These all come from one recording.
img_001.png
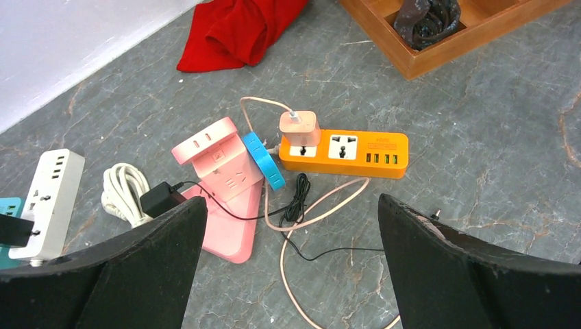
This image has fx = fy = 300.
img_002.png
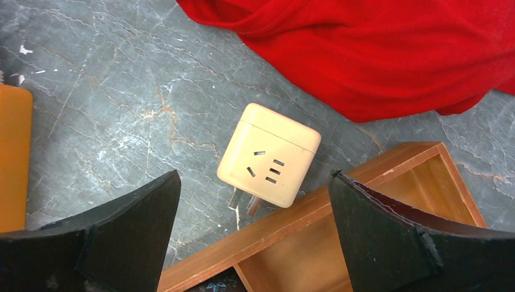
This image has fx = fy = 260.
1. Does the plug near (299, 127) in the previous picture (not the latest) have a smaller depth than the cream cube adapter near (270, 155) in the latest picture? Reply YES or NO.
NO
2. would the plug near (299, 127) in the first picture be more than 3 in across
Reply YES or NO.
NO
